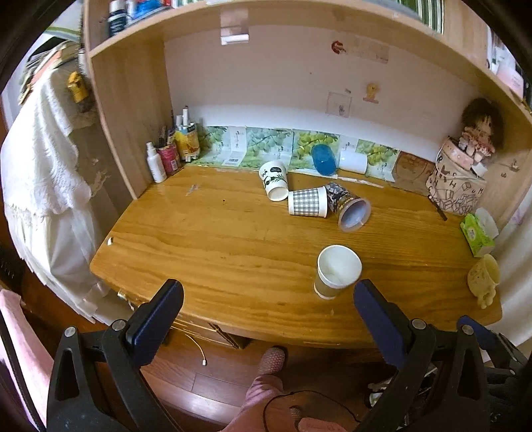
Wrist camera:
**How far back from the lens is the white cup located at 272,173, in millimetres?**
That's 595 millimetres.

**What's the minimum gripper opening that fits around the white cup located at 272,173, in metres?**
Somewhere near 0.074 metres.

